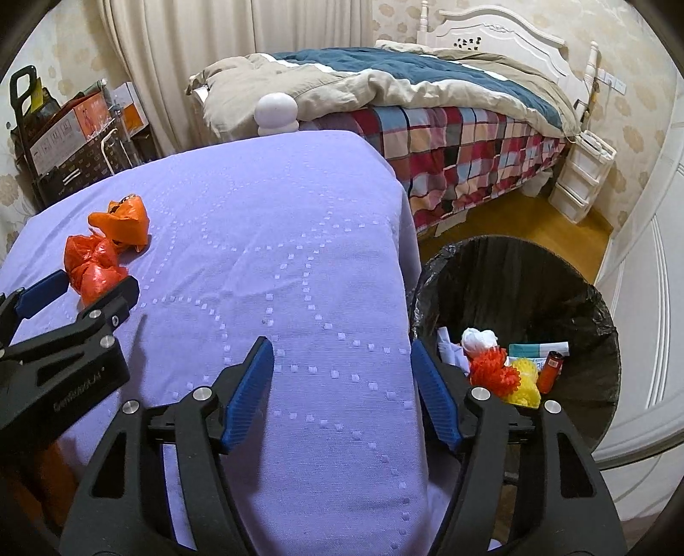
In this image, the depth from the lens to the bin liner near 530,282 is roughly 27.9 cm.
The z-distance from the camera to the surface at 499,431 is 5.6 cm.
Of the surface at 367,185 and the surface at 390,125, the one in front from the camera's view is the surface at 367,185.
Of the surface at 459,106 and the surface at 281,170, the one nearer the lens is the surface at 281,170.
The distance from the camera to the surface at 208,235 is 17.3 cm.
